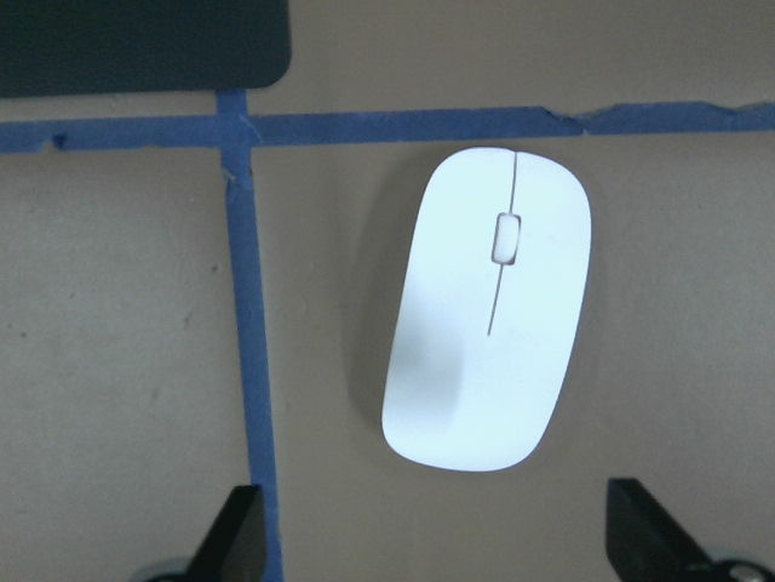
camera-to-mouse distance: 0.175 m.
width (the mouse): 0.057 m.
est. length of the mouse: 0.110 m.
